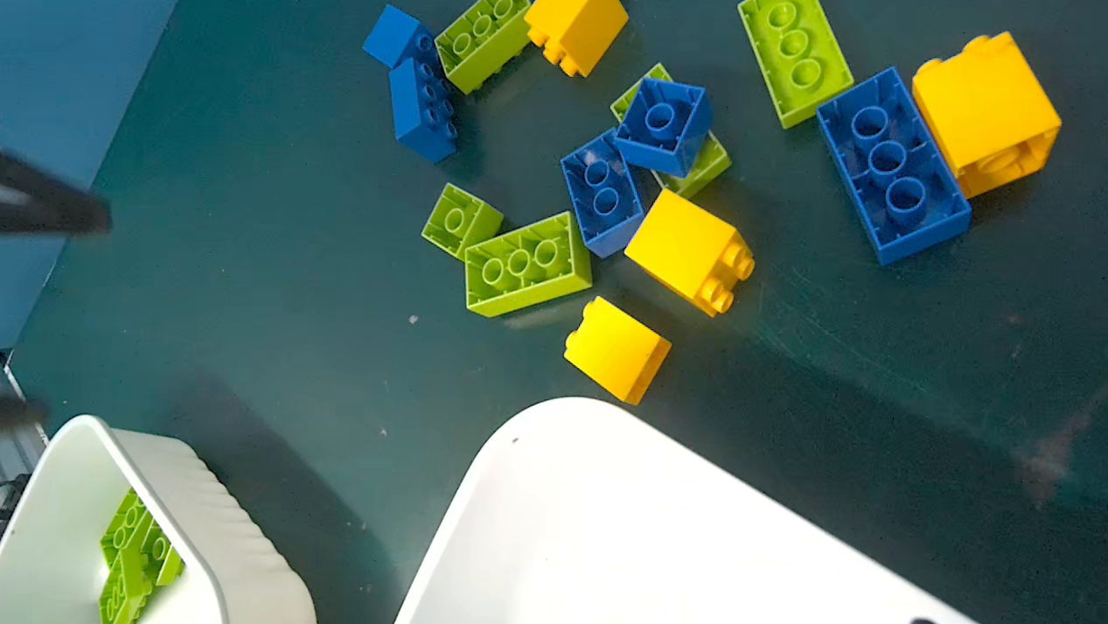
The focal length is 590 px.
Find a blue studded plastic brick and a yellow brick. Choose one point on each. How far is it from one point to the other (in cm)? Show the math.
Blue studded plastic brick: at (899, 179), depth ≈ 21.8 cm
Yellow brick: at (981, 99), depth ≈ 20.3 cm
Gap across the image ≈ 3.1 cm
Depth gap = 21.8 - 20.3 = 1.5 cm
Straight-line distance = √(gap across the image² + depth gap²) = √(3.1² + 1.5²) = 3.4 cm
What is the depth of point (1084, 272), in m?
0.204
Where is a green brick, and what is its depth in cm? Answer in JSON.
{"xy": [800, 59], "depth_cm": 26.0}
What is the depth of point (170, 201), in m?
0.519
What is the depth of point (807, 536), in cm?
17.0
